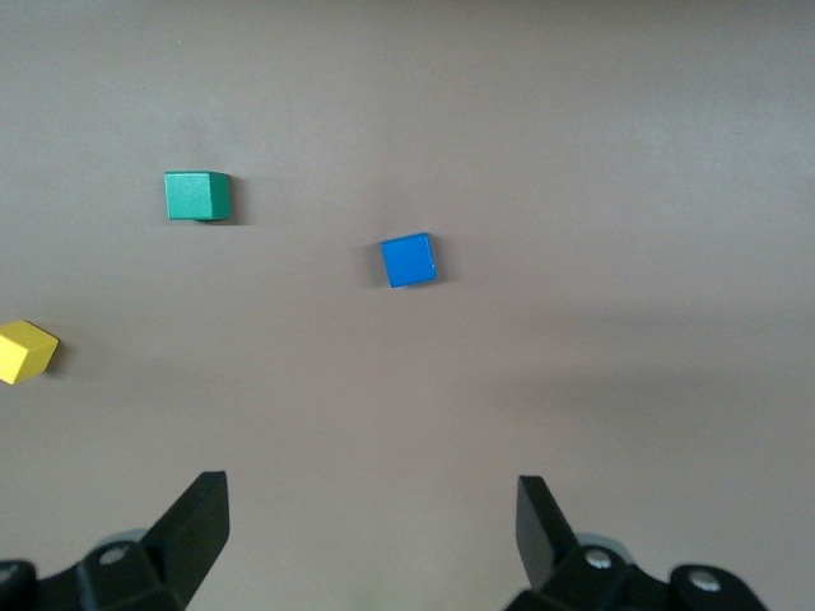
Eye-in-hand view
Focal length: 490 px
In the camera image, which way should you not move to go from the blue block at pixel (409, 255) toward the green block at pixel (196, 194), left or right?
right
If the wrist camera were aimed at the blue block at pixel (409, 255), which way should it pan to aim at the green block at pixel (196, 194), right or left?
left
